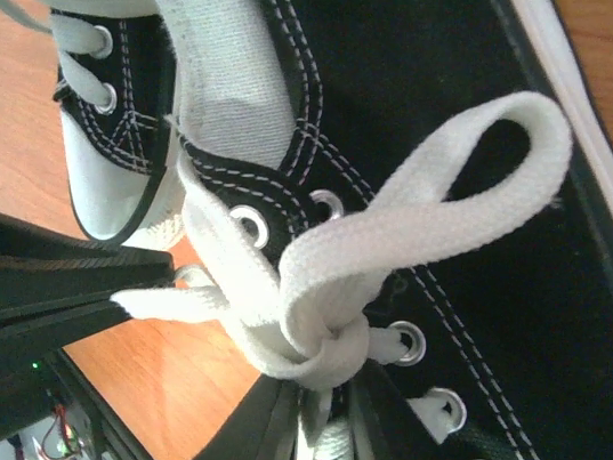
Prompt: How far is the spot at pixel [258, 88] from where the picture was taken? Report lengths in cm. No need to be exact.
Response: 10 centimeters

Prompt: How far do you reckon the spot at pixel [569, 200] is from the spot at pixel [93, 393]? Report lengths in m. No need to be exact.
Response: 0.42 meters

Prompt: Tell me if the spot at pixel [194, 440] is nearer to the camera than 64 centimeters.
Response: Yes

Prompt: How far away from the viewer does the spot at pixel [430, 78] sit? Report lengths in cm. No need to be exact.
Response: 8 centimeters

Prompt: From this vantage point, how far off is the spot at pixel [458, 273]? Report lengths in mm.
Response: 98 millimeters

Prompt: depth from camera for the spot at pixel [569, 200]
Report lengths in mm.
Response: 77 millimeters

